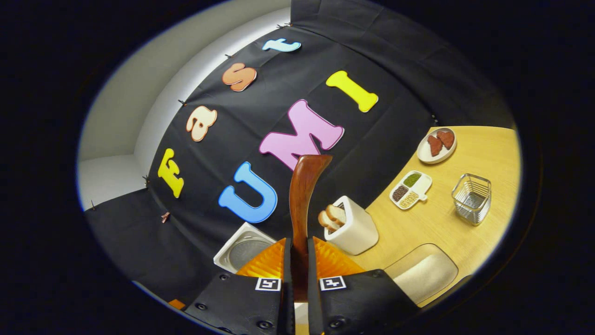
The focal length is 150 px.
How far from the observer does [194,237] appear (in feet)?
2.800

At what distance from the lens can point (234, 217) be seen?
0.817 m

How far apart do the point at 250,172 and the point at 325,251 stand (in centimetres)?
69.9

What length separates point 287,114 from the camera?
698mm

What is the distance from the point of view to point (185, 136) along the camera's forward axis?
76.7 cm

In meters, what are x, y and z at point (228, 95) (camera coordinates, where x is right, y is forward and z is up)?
(-0.409, 0.701, 0.501)

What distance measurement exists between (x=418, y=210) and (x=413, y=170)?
234mm

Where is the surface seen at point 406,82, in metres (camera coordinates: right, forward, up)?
(0.670, 0.574, 0.622)

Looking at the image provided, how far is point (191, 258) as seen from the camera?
28.05 inches

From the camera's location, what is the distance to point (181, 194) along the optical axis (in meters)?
0.823

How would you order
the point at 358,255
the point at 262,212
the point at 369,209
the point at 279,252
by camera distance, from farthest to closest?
the point at 262,212 > the point at 369,209 > the point at 358,255 > the point at 279,252

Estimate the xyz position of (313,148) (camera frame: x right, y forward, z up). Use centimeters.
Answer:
(7.1, 71.0, 12.4)

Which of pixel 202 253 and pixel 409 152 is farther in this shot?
pixel 202 253

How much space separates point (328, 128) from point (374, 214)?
1.647 ft

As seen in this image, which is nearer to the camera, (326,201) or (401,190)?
(401,190)

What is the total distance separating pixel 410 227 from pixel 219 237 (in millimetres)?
1105

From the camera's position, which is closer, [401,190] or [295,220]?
[295,220]

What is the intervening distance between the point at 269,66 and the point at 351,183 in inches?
35.24

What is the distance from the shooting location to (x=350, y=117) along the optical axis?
676 millimetres

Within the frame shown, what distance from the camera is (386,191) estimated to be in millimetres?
607

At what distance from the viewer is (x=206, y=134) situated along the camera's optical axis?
2.436 ft

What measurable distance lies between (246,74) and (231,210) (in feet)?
3.111

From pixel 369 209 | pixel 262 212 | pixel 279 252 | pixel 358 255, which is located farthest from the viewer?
pixel 262 212
